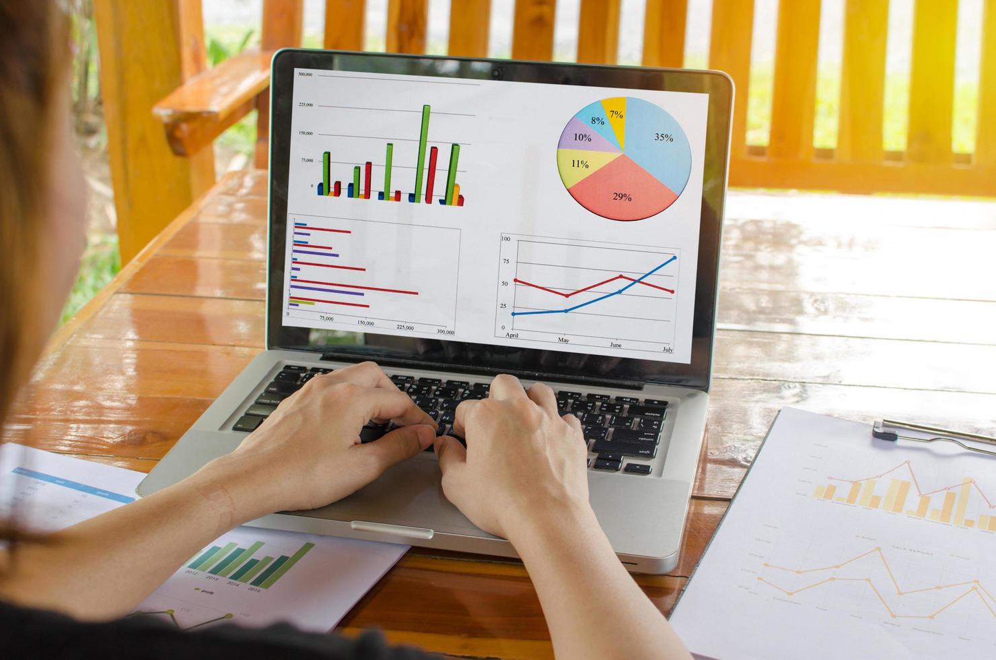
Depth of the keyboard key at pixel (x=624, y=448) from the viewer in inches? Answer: 34.9
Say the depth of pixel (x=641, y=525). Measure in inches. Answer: 32.2
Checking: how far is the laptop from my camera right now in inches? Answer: 38.5
